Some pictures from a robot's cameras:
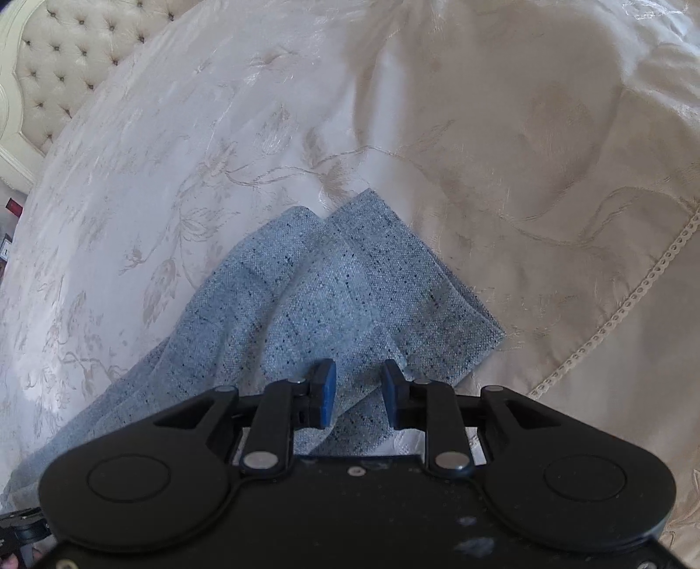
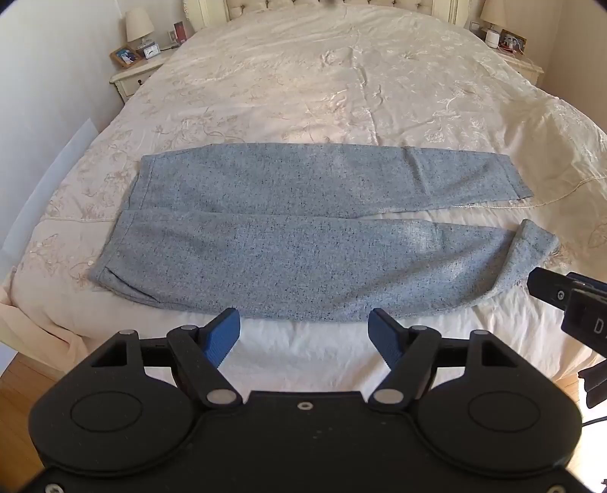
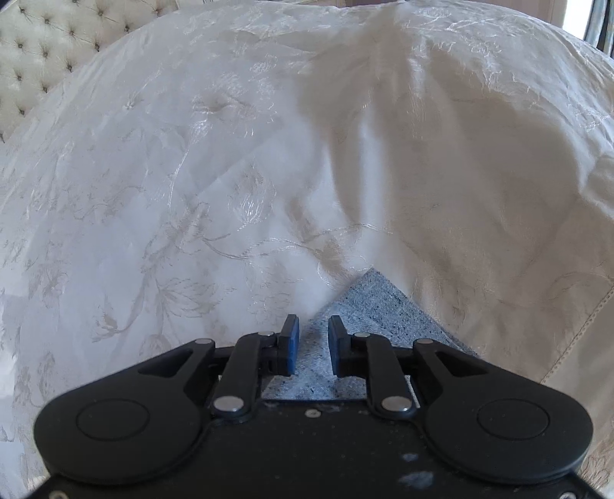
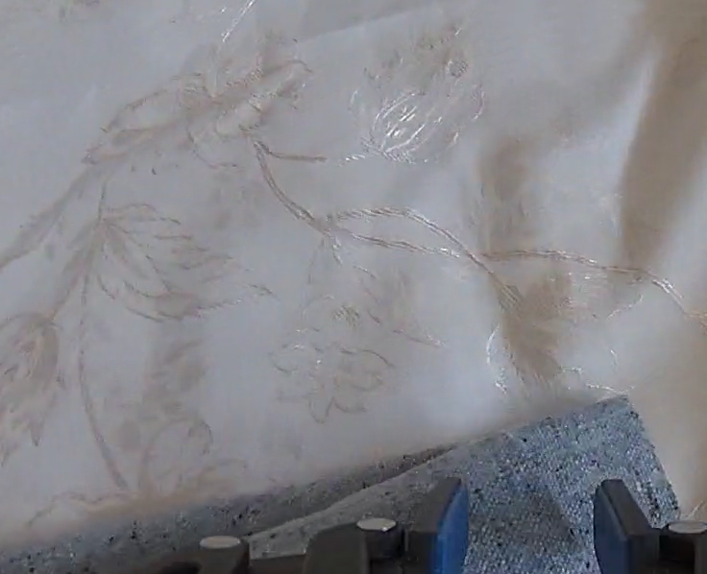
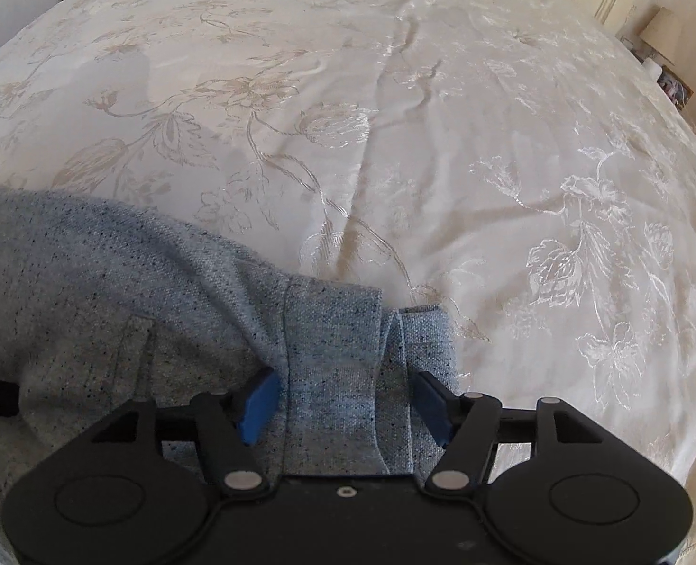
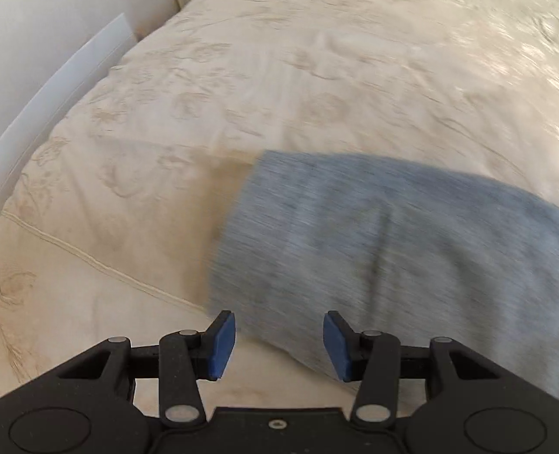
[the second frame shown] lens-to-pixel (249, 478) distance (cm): 3.7
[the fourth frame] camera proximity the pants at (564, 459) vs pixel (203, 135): pants at (564, 459)
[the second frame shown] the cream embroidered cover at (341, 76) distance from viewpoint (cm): 72.8
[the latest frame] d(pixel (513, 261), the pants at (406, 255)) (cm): 10.1
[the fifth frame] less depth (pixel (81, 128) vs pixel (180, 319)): pixel (180, 319)
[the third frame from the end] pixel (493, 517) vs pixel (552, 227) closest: pixel (493, 517)
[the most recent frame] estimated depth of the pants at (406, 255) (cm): 22.6
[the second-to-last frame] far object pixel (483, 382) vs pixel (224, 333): pixel (483, 382)
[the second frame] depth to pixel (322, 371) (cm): 32.5
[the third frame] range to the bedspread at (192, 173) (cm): 27.8
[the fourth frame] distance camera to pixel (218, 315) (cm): 20.4
